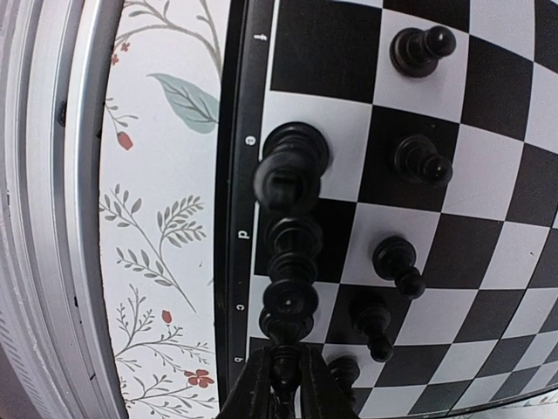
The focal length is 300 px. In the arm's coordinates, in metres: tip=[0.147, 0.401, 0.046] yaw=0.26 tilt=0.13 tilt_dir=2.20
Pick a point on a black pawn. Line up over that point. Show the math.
Black pawn: pixel (417, 50)
Spot straight below the gripper: (286, 323)
Offset right in the picture ≈ 0.038 m
Offset up in the picture ≈ 0.097 m
Picture right, in the arm's axes = (cos(yaw), sin(yaw)) = (cos(0.26), sin(0.26)) = (0.966, 0.257)
Picture up, in the arm's axes = (-sin(yaw), cos(yaw)) = (-0.257, 0.966)
Move = offset right * picture right + offset up * picture up = 0.038 * (0.966, 0.257) + 0.097 * (-0.257, 0.966) = (0.012, 0.103) m
Goal = tip + move = (0.147, 0.401) + (0.012, 0.103) = (0.159, 0.504) m
Distance to move = sqrt(0.012^2 + 0.103^2) = 0.104 m
Lined up already (within 0.02 m)? 0.104 >= 0.02, so no
